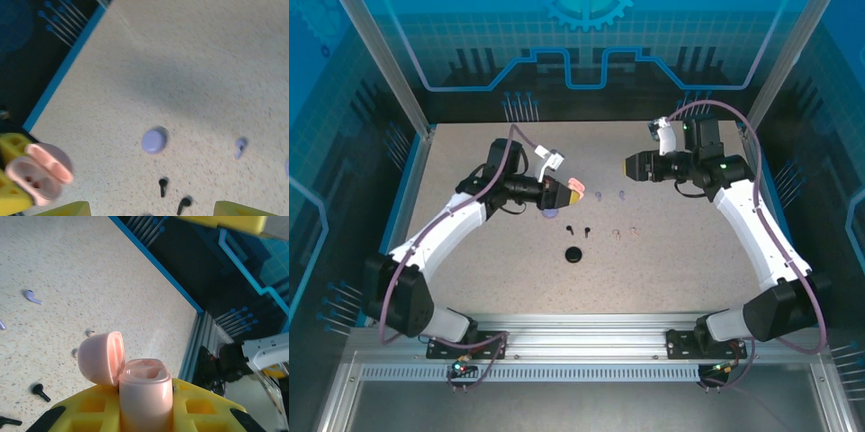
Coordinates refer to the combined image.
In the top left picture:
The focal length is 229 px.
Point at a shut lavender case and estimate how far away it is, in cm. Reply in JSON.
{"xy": [153, 140], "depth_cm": 43.9}
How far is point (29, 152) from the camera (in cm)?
19.9
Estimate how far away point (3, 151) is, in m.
0.21
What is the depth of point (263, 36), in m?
0.43
